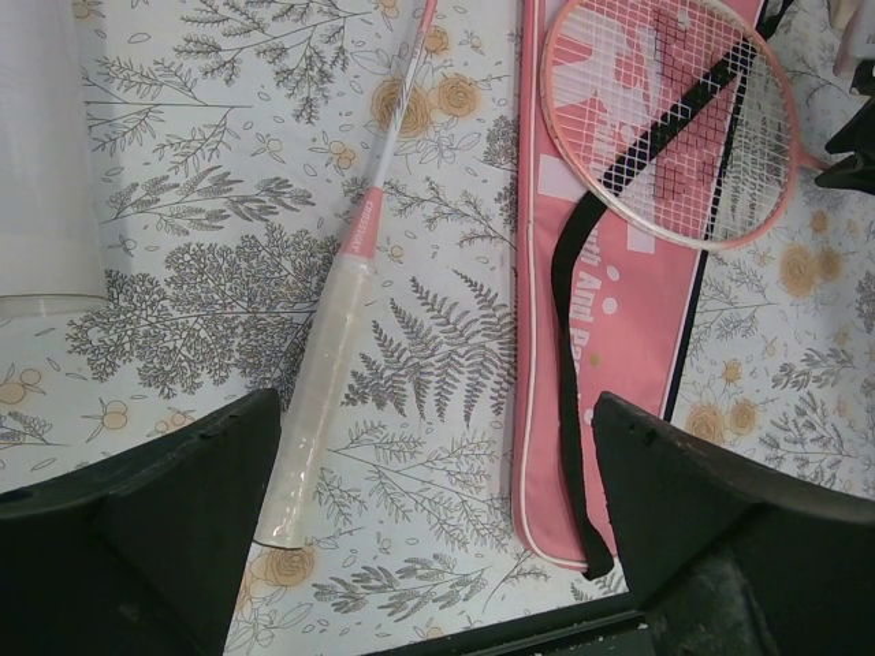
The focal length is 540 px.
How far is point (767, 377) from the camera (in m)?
0.438
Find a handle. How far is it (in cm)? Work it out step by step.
Location: (330, 354)
Endpoints: (277, 545), (353, 256)
Size in the image = sqrt((353 - 277)^2 + (545 - 256)^2) = 299 px
Physical size: about 16.0 cm
Distance from the camera = focal length * physical size / size in the image = 540 * 16.0 / 299 = 28.9 cm
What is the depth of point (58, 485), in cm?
8.1
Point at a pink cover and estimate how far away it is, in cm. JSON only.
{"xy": [630, 299], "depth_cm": 37.5}
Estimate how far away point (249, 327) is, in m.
0.301
